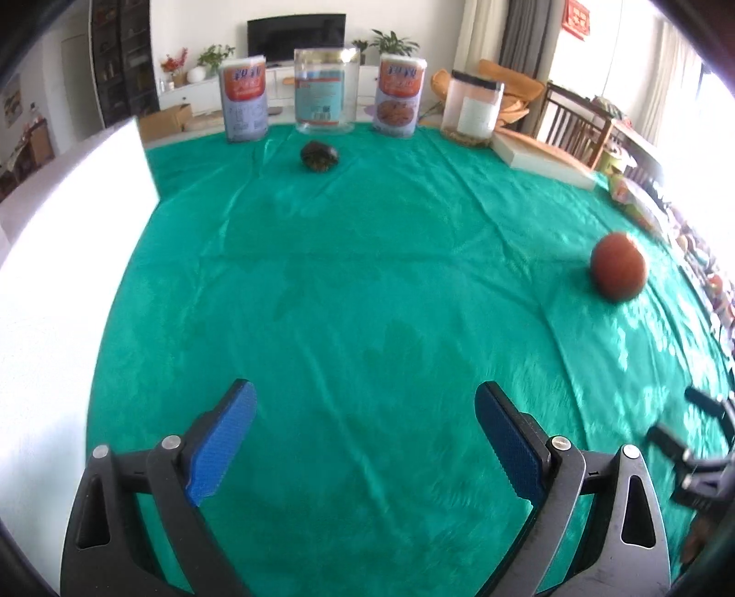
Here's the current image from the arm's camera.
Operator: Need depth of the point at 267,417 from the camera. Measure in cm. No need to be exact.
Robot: Somewhere near 12cm.
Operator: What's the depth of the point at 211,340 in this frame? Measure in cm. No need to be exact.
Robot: Its depth is about 14cm.
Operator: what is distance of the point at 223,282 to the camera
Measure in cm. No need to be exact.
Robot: Roughly 17cm.
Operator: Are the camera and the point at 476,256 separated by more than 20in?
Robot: no
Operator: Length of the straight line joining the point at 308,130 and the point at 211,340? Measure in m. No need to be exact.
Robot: My estimate is 0.32m.
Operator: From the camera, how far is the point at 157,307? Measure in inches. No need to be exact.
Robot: It's about 6in away.
